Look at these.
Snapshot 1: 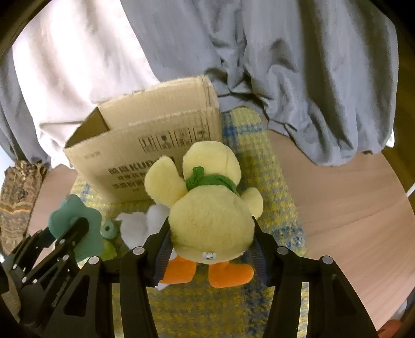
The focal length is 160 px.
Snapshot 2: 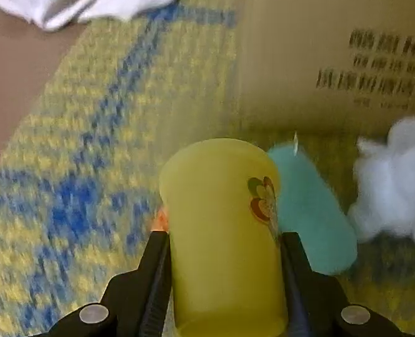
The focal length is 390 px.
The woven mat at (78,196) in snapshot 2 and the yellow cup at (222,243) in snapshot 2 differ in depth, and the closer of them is the yellow cup.
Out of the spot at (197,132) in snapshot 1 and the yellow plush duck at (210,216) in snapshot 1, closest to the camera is the yellow plush duck at (210,216) in snapshot 1.
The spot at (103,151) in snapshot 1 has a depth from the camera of 17.1 centimeters.
